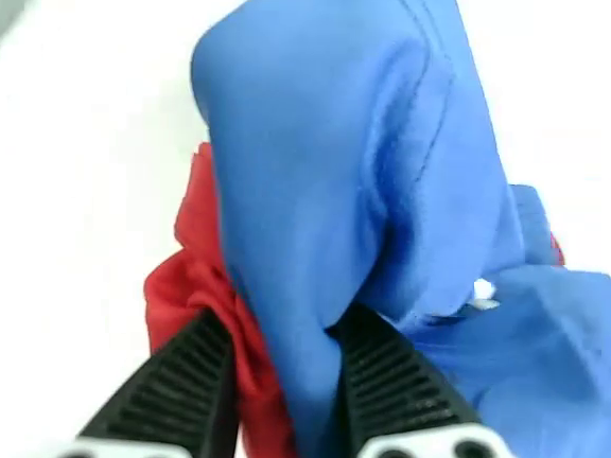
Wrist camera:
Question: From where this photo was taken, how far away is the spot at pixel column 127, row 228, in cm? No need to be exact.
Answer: 23 cm

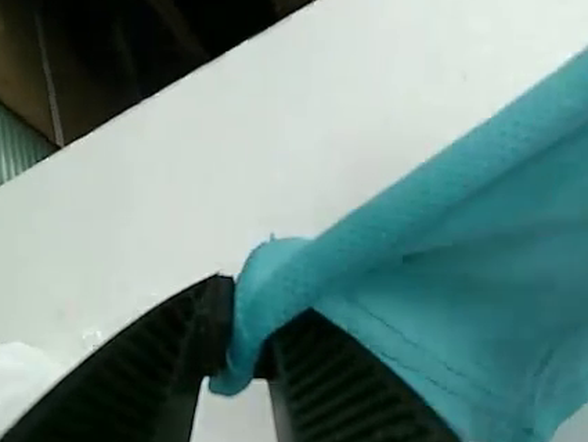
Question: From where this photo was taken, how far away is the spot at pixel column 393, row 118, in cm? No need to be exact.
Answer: 45 cm

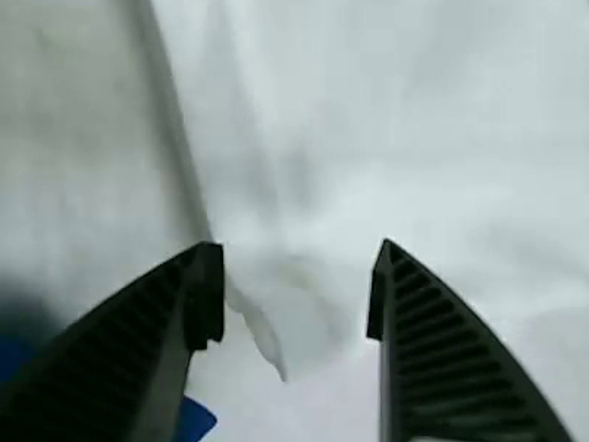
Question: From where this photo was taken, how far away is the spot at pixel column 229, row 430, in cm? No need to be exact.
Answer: 17 cm

